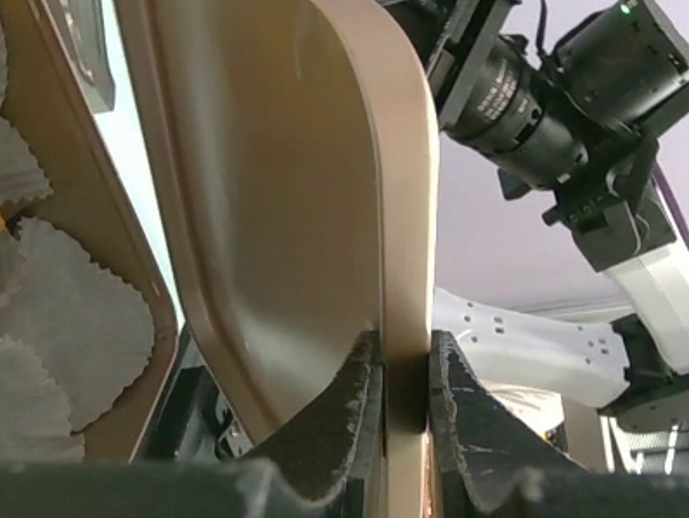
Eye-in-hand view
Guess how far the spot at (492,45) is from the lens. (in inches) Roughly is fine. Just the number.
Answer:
13
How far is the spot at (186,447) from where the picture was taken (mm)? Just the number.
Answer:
442
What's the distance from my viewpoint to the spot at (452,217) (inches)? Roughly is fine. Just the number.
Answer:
34
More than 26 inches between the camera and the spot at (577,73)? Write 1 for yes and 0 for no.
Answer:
0
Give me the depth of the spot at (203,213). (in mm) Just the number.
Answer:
267
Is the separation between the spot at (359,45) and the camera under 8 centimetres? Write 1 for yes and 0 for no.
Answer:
0
